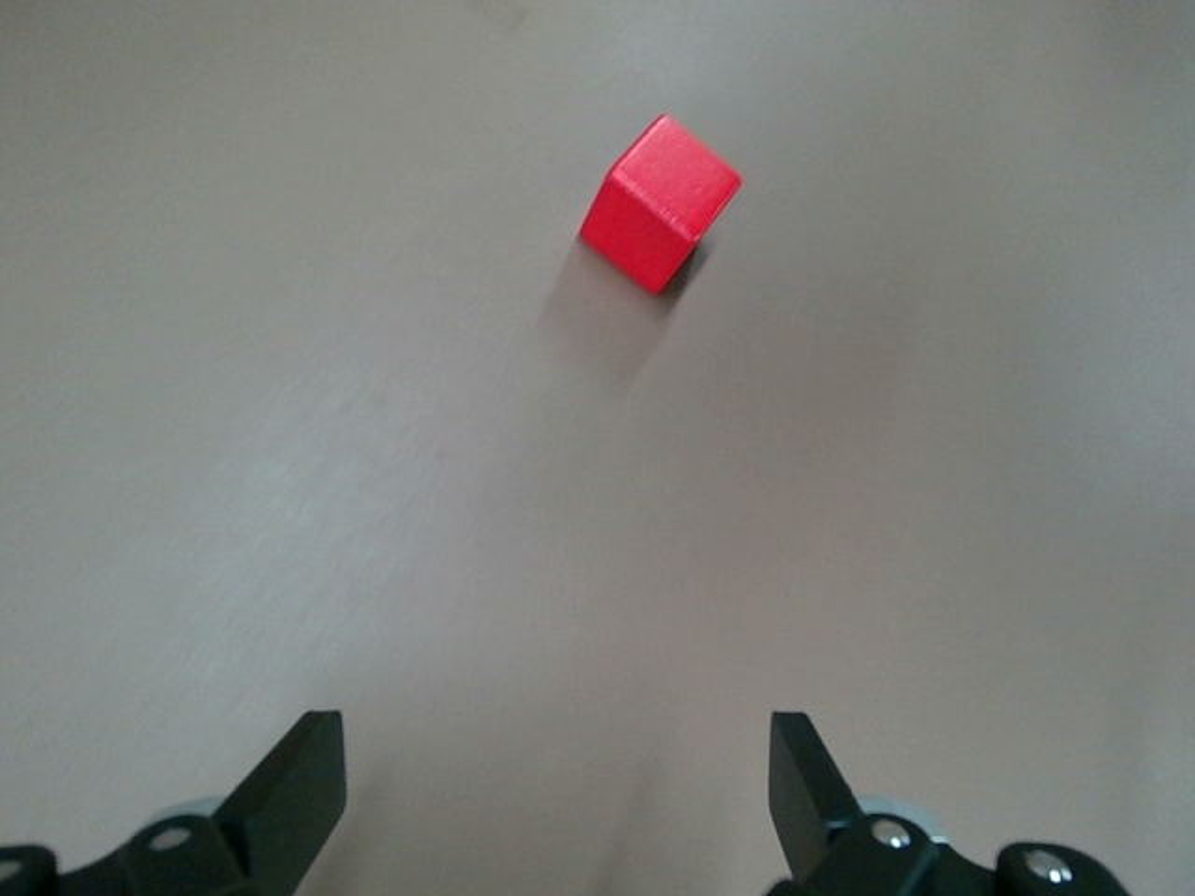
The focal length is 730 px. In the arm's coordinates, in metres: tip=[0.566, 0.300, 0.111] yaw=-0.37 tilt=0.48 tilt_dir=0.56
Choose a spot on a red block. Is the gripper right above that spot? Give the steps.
Red block: pixel (665, 191)
Spot straight below the gripper: (485, 707)
Offset right in the picture ≈ 0.066 m
Offset up in the picture ≈ 0.214 m
Picture right, in the arm's axes = (cos(yaw), sin(yaw)) = (cos(-0.37), sin(-0.37)) = (0.932, -0.362)
Picture up, in the arm's axes = (-sin(yaw), cos(yaw)) = (0.362, 0.932)
Move = offset right × picture right + offset up × picture up = 0.066 × (0.932, -0.362) + 0.214 × (0.362, 0.932) = (0.139, 0.176) m
New position = tip + move = (0.566, 0.300) + (0.139, 0.176) = (0.705, 0.476) m
Length of the move = √(0.139² + 0.176²) = 0.224 m
Lined up (within 0.02 m)? 0.224 ≥ 0.02, so no
